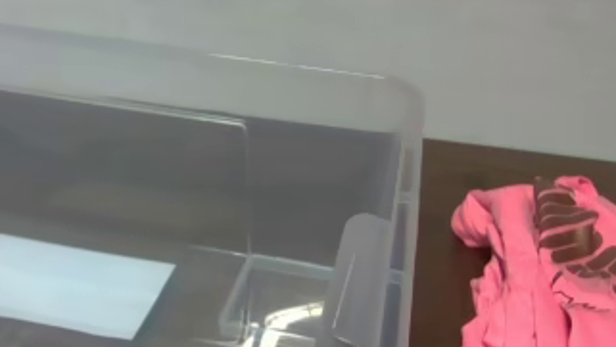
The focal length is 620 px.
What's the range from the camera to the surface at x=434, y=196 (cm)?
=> Depth: 52.2 centimetres.
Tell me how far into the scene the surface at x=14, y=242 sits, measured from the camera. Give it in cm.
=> Close to 40.2 centimetres.
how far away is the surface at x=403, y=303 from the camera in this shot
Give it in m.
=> Estimated at 0.184 metres.
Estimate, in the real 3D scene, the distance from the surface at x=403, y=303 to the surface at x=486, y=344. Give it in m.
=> Somewhere around 0.185 metres.
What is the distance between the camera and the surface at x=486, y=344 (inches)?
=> Estimated at 13.6 inches.
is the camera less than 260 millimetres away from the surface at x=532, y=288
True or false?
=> False.
